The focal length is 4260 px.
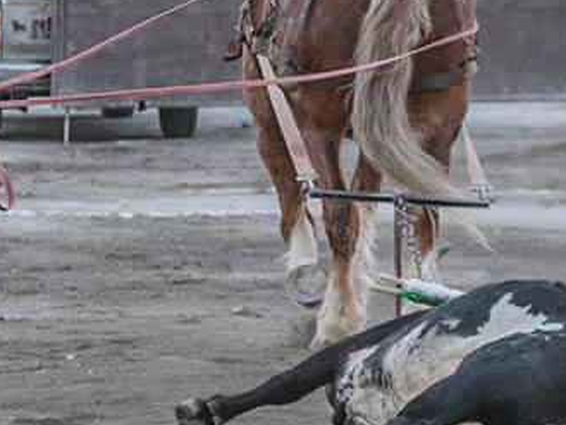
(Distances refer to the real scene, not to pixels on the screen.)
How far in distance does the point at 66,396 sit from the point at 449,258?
8751 mm

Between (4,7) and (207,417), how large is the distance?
2399 cm

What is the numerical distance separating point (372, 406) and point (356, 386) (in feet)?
0.54

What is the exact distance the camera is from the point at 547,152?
3690cm

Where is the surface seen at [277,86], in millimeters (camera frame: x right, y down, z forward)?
(-23, -552, 18735)

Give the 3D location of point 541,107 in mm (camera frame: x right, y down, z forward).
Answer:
(2729, -1110, 45154)

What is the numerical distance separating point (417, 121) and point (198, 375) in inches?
63.1

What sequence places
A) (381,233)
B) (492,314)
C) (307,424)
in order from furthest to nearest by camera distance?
(381,233) > (307,424) > (492,314)

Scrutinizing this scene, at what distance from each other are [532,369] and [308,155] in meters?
6.97

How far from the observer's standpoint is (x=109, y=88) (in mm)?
37720

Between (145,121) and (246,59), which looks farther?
(145,121)

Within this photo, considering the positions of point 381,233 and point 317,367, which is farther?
point 381,233

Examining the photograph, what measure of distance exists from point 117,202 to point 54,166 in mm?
4688

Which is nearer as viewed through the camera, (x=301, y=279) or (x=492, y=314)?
(x=492, y=314)

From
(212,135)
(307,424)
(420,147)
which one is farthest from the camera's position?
(212,135)

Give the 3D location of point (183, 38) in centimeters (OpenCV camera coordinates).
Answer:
(-89, -154, 3782)

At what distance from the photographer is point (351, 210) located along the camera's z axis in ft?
60.3

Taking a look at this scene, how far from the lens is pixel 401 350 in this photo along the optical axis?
1276 cm

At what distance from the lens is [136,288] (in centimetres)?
2243

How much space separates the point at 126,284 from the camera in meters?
22.7

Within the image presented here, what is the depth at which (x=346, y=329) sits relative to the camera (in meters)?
18.5

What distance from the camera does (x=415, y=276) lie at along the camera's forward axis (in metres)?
18.5

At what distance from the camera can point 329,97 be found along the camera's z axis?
18271 millimetres
